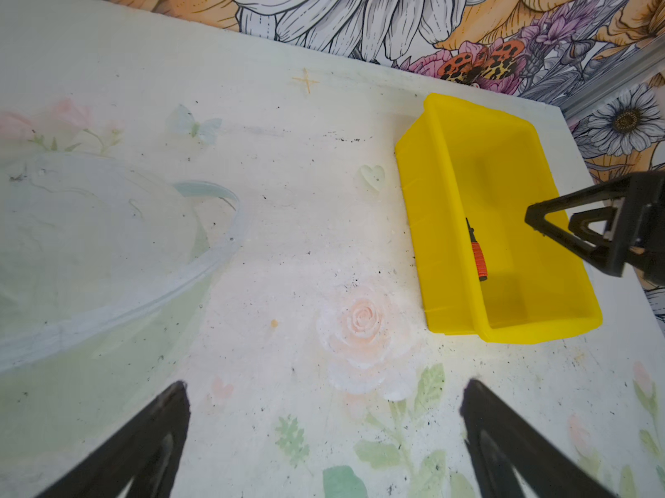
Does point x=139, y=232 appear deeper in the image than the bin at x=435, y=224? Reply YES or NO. NO
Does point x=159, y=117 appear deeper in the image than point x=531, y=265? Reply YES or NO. NO
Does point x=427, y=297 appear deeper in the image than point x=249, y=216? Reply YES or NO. YES
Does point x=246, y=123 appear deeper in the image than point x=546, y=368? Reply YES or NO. NO
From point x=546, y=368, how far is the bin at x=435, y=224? 0.237 m
